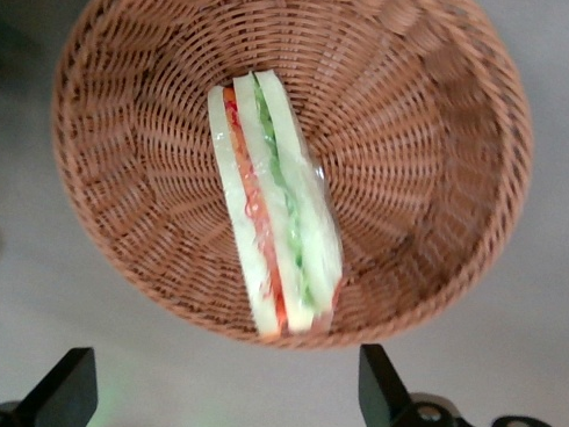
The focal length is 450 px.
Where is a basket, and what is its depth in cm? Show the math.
Position in the image: (433, 106)
Edges: (55, 135), (531, 135)
Span in pixels = 531 − 55 = 476 px
Physical span ≈ 28.3 cm
Distance = focal length × physical span ÷ span in pixels = 450 × 28.3 ÷ 476 = 26.8 cm
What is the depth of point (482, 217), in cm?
28.2
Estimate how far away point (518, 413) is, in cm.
45.4
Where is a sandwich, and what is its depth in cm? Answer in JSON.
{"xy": [273, 215], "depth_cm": 24.5}
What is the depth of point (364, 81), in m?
0.278
